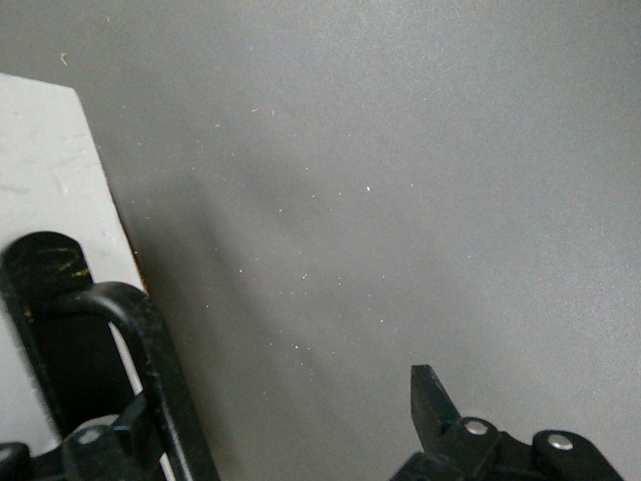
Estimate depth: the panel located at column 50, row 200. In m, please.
0.140
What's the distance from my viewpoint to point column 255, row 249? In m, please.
0.281
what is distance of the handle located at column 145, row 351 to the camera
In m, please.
0.122
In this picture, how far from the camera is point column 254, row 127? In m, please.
0.263
